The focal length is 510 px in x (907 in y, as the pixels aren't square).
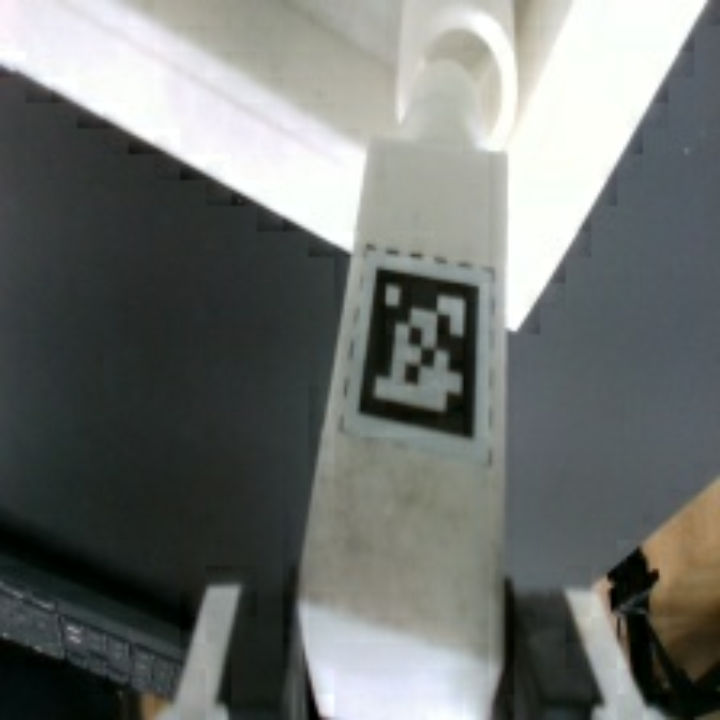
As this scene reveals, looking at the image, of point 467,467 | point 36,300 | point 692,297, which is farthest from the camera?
point 36,300

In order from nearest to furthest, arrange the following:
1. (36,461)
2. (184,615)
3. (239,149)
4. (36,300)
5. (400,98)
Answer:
(400,98), (239,149), (36,300), (36,461), (184,615)

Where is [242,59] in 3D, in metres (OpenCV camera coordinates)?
(-0.035, -0.048, 0.147)

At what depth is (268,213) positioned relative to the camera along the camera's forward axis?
0.693ft

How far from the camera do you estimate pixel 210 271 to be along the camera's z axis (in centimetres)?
23.2

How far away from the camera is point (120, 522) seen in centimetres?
37.1

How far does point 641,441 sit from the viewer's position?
25.3 cm

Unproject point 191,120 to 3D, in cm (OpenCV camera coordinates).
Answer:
(-5.2, -3.9, 15.3)

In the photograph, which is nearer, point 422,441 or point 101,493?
point 422,441

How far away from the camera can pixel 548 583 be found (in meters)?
0.34

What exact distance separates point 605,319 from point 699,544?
1540mm

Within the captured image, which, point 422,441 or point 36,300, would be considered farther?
point 36,300

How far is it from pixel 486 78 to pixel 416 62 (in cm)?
2.3

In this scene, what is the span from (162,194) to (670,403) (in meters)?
0.23

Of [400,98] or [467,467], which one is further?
[400,98]

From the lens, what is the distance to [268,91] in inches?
5.84

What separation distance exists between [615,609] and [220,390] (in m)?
0.38

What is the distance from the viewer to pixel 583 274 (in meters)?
0.21

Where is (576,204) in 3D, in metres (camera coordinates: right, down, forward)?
(0.064, -0.026, 0.154)

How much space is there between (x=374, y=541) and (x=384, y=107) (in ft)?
0.34

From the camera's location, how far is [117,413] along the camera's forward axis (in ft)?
0.98

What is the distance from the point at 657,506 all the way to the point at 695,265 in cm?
10.9

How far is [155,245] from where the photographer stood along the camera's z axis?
0.23m
